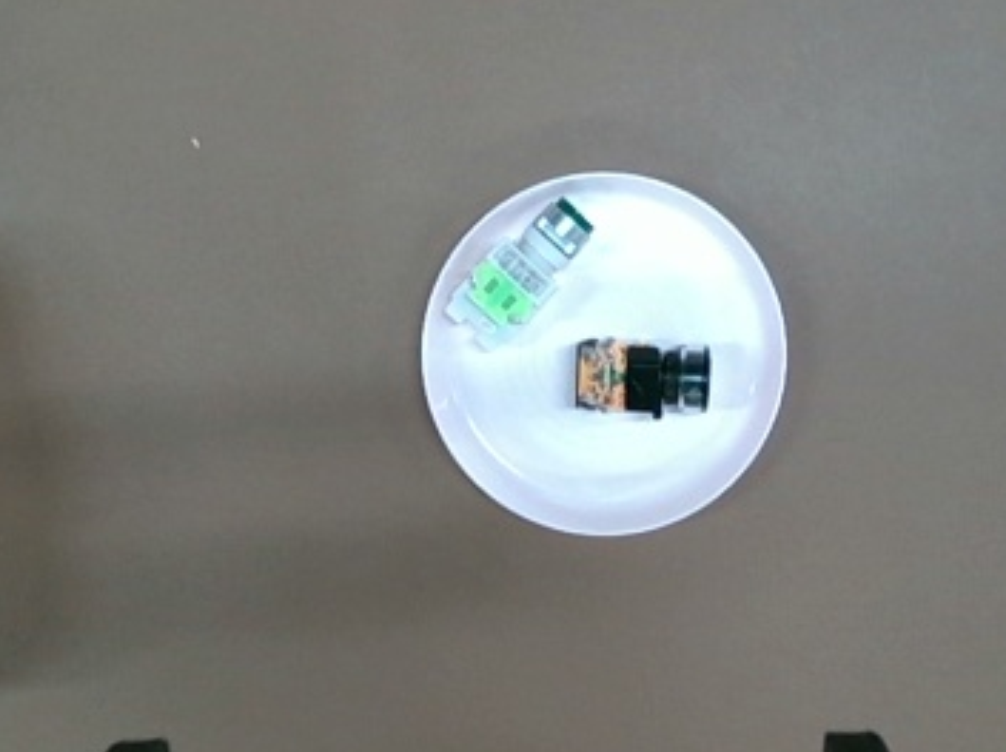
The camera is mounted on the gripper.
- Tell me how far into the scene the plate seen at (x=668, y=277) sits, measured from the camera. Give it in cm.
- Approximately 57 cm
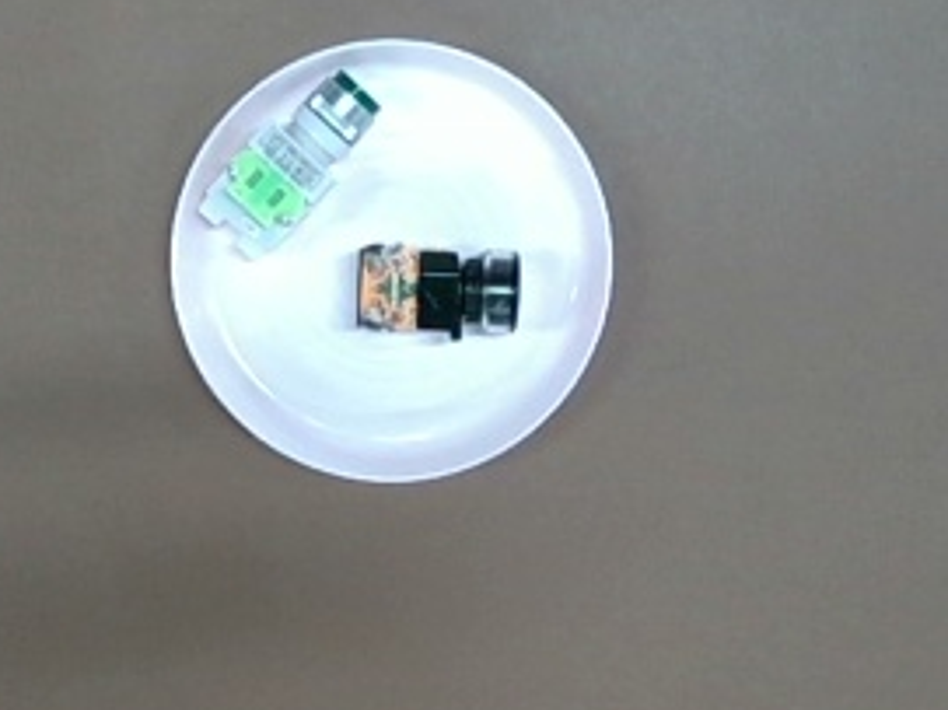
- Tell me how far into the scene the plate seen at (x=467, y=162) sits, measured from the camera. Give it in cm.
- Approximately 57 cm
